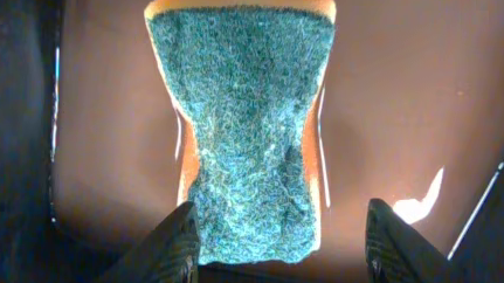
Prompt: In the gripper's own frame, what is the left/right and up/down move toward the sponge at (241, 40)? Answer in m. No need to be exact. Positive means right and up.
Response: -0.01, 0.04

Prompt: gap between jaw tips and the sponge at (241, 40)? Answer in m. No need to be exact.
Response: 0.05

